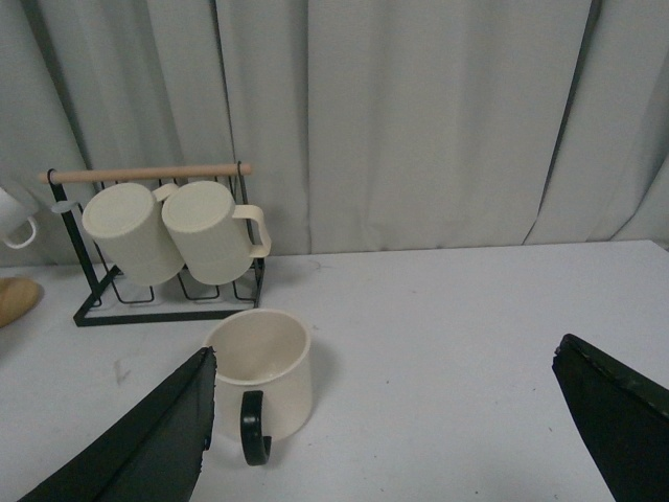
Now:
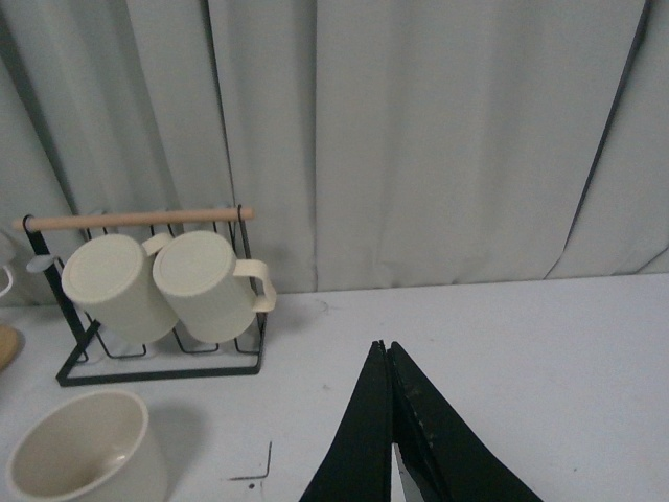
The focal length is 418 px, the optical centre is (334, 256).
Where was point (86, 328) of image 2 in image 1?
[100, 280]
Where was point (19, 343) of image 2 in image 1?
[39, 293]
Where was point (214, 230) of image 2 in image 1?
[216, 181]
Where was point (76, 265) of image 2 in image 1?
[95, 206]
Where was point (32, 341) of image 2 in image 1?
[51, 292]
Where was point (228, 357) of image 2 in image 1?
[227, 304]
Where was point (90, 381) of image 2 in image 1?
[104, 321]
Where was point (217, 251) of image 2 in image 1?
[219, 196]
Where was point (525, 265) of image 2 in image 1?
[503, 229]
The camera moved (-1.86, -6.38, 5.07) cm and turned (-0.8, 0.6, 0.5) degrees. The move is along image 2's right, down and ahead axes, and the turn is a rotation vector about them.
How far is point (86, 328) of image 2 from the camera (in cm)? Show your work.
In image 1: (100, 280)
Lens distortion: small
Corrected for the turn = (100, 280) rotated by (0.8, -0.6, -0.5) degrees = (95, 276)
Shift in y = 276 - 328 = -52 px
Pixels from centre = 276 - 256 = 20 px
Depth = (focal length * move down - pixels from centre * move ahead) / shift = (418 * (-6.38) - 20 * 5.07) / (-52) = (-2666.84 - 101.4) / (-52) = -2768.24 / (-52) = 53.2 cm
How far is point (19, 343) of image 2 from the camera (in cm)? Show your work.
In image 1: (39, 293)
Lens distortion: small
Corrected for the turn = (39, 293) rotated by (0.8, -0.6, -0.5) degrees = (33, 290)
Shift in y = 290 - 343 = -53 px
Pixels from centre = 290 - 256 = 34 px
Depth = (focal length * move down - pixels from centre * move ahead) / shift = (418 * (-6.38) - 34 * 5.07) / (-53) = (-2666.84 - 172.38) / (-53) = -2839.22 / (-53) = 53.6 cm
